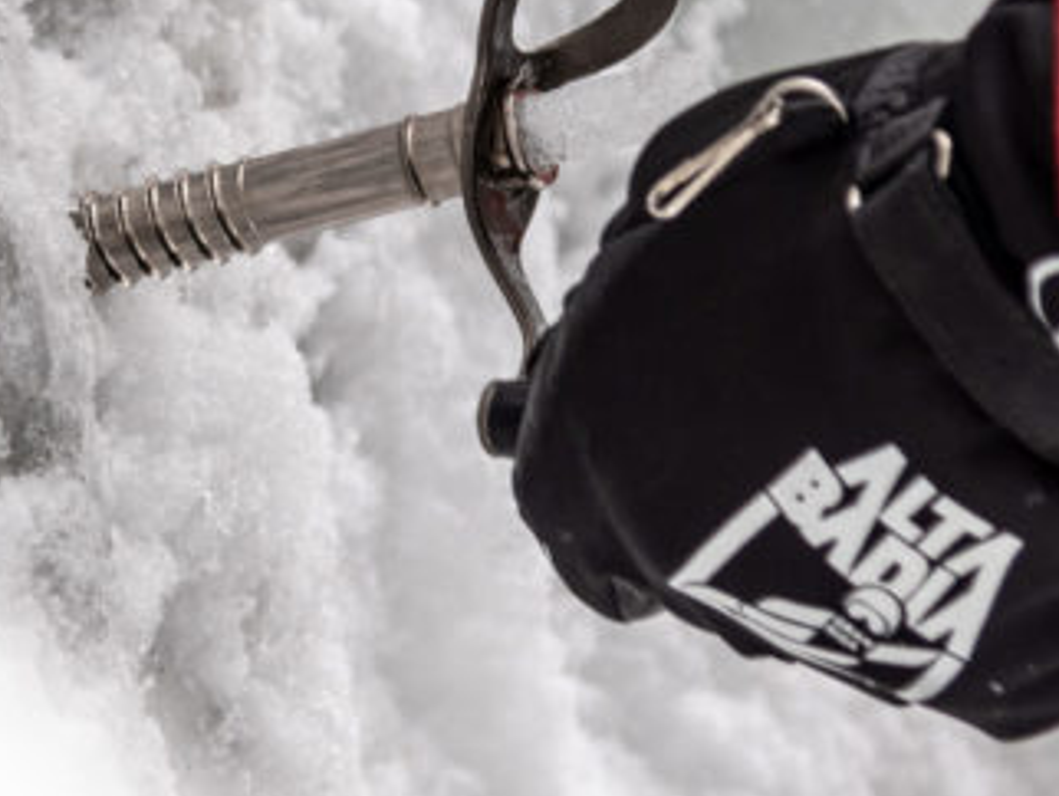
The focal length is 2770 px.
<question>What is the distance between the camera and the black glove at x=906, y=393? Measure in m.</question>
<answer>0.497</answer>
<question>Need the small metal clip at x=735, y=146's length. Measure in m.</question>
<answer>0.040</answer>
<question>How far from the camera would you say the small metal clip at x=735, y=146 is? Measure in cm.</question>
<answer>51.8</answer>
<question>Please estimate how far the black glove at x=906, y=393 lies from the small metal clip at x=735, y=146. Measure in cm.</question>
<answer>5.7</answer>
